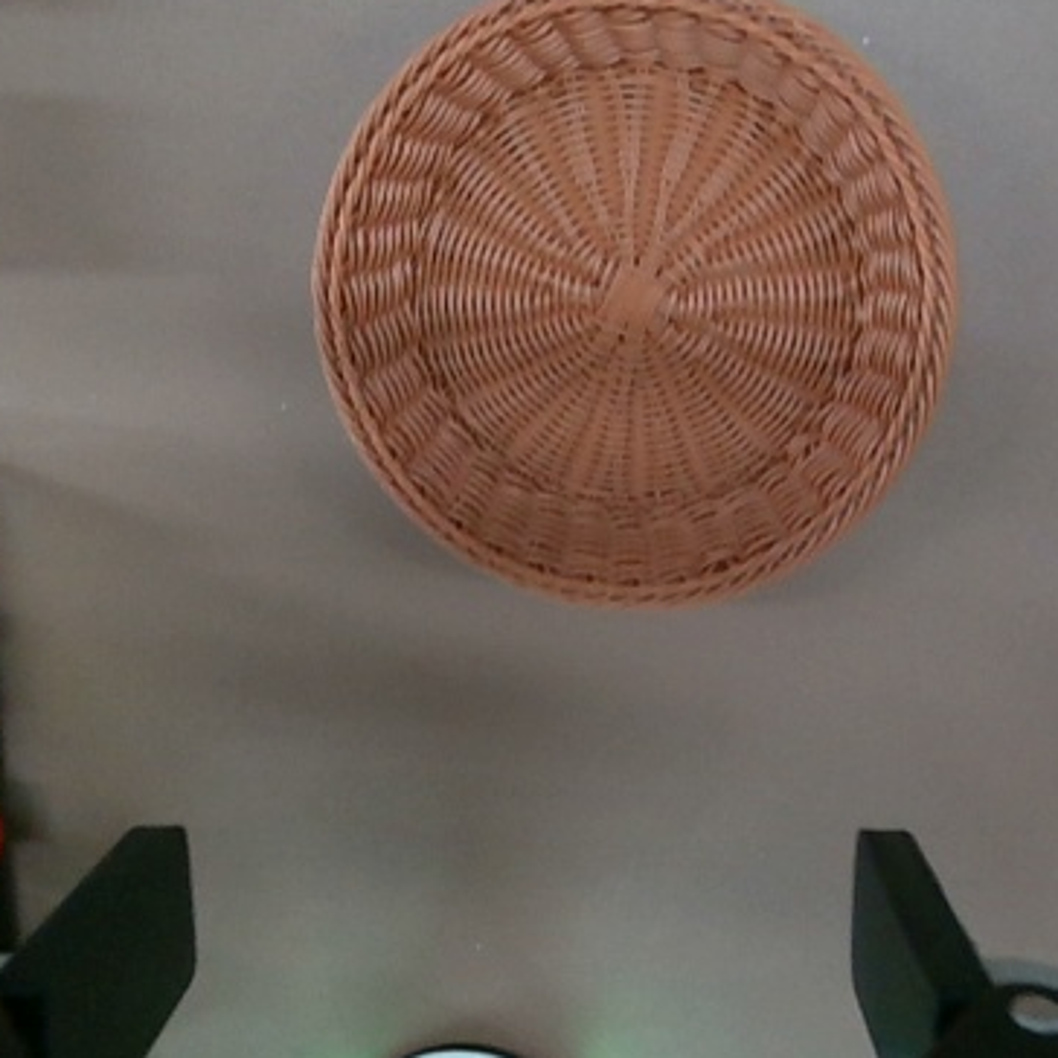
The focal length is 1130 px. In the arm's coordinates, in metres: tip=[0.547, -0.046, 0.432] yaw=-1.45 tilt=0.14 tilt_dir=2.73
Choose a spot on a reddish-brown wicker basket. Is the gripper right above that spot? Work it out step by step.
Reddish-brown wicker basket: at (640, 283)
Where the gripper would land: (645, 352)
Gap right in the image ≈ -0.002 m
Gap up in the image ≈ 0.035 m
Image right, in the arm's axes = (cos(yaw), sin(yaw)) = (cos(-1.45), sin(-1.45)) = (0.121, -0.993)
Image up, in the arm's axes = (-sin(yaw), cos(yaw)) = (0.993, 0.121)
Move = gap right × image right + gap up × image up = -0.002 × (0.121, -0.993) + 0.035 × (0.993, 0.121) = (0.035, 0.006) m
Goal = tip + move = (0.547, -0.046) + (0.035, 0.006) = (0.582, -0.040) m
Distance to move = √(0.035² + 0.006²) = 0.036 m
Lined up (within 0.02 m)? 0.036 ≥ 0.02, so no
